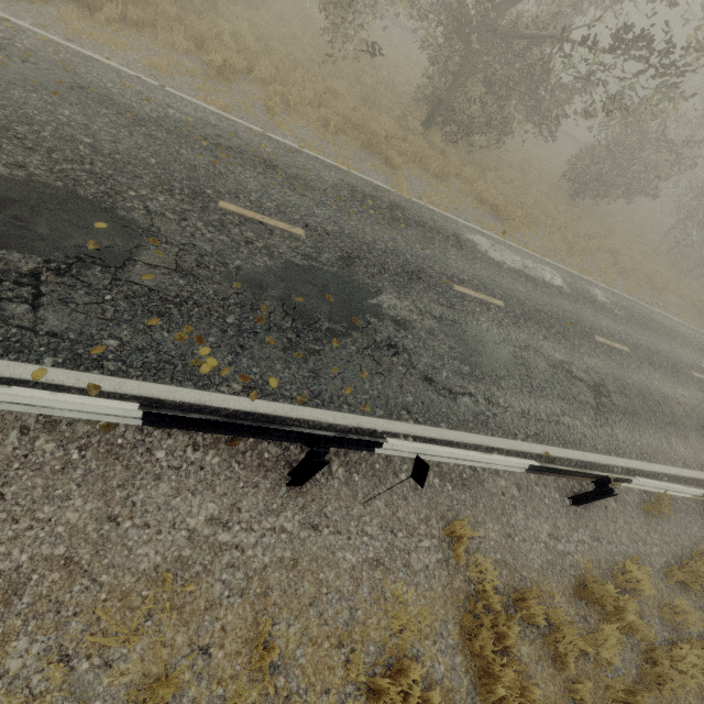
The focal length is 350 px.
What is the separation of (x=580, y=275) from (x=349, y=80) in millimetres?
11666

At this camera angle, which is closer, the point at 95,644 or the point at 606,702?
the point at 95,644

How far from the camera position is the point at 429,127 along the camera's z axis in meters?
14.0

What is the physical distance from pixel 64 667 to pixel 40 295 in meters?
3.51

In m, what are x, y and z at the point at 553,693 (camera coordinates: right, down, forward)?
(2.37, 4.02, 4.14)

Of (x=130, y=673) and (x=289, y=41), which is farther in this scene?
(x=289, y=41)

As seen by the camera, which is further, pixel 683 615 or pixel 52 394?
pixel 683 615

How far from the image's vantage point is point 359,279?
6.55 metres

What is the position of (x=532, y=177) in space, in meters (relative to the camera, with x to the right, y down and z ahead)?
(9.23, -8.89, 17.95)

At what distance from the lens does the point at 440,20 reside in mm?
12289

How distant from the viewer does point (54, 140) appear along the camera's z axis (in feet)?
17.0

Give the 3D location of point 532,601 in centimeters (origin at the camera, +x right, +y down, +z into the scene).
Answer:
(223, 308, 435)

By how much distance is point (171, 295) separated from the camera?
463 centimetres

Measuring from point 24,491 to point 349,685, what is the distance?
11.4 feet

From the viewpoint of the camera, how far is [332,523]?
4.12 meters

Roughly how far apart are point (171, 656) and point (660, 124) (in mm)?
24029

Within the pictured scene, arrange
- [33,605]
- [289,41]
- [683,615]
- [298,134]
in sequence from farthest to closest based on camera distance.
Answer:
[289,41] → [298,134] → [683,615] → [33,605]

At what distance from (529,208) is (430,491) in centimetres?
1421

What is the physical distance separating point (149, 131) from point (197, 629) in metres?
7.53

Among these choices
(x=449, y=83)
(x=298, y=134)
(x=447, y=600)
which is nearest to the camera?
(x=447, y=600)

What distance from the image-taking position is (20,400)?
9.07ft

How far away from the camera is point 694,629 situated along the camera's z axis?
5.20 m

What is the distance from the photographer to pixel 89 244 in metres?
4.48
